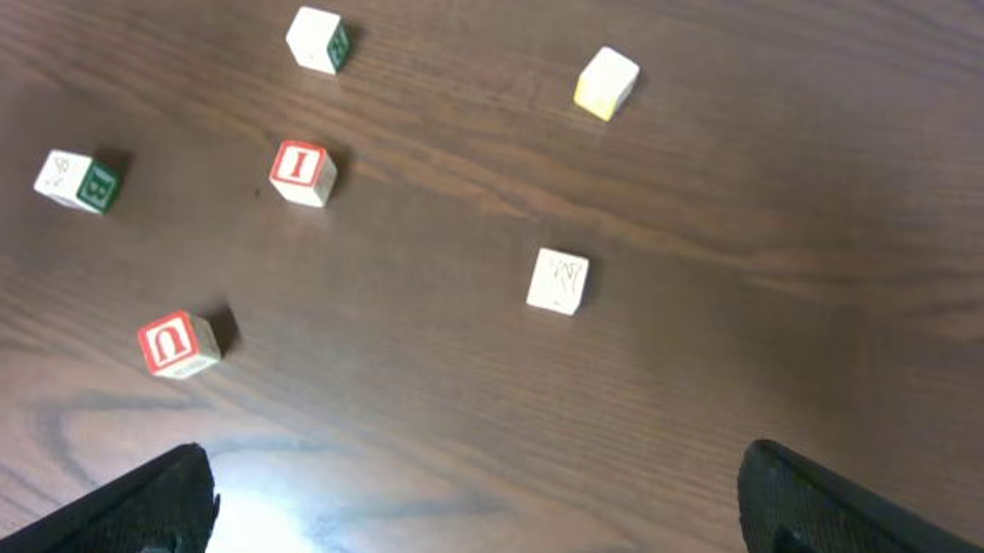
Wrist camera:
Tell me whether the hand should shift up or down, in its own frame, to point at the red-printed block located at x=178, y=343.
It's down.
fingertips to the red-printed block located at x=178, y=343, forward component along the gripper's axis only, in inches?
Around 8.0 in to go.
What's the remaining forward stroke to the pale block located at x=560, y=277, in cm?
Close to 22.7 cm.
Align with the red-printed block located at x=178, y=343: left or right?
The red-printed block located at x=178, y=343? left.
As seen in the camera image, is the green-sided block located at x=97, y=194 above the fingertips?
Yes.
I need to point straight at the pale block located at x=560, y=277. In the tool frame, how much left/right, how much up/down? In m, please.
It's 0.054 m right and 0.059 m down.
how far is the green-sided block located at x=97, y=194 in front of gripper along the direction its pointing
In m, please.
About 0.287 m, forward only.
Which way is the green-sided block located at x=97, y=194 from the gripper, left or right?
From what I can see, left.
